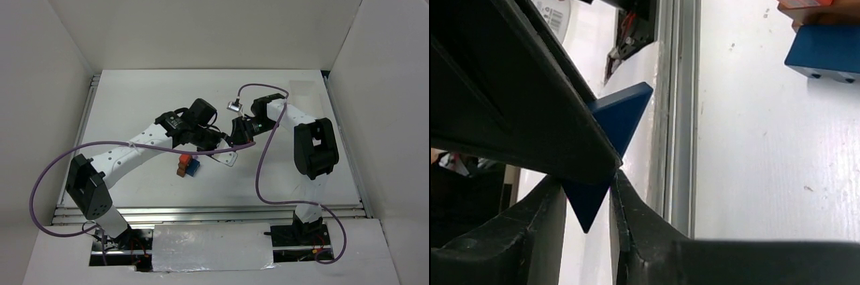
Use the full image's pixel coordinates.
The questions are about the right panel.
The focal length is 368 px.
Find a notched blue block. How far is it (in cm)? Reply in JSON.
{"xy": [842, 53], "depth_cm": 22.4}
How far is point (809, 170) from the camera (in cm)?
25.3
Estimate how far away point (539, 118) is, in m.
0.11
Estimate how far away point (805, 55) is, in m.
0.25
